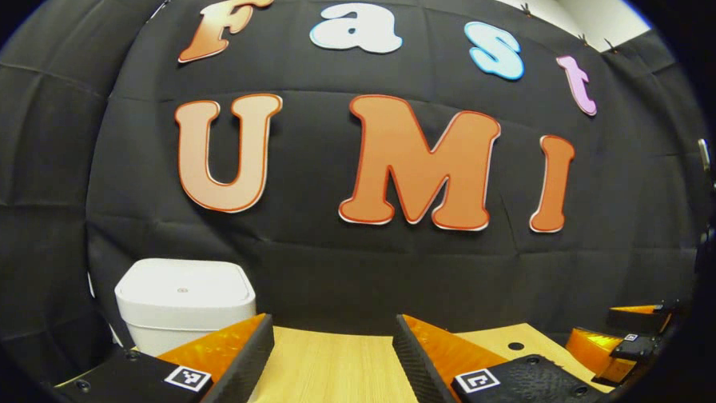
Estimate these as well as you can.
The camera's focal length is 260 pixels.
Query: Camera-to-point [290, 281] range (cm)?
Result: I'd estimate 61.2 centimeters.
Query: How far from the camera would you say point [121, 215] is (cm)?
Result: 50.9 centimeters, roughly.
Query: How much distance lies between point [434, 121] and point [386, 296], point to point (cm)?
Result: Just about 51.9 centimeters.
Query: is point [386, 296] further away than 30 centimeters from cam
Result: yes
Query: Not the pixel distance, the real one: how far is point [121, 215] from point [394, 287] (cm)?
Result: My estimate is 82.1 centimeters.
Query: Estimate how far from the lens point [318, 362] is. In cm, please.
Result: That's 53.0 centimeters.
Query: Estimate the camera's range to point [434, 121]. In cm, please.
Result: 57.5 centimeters from the camera.
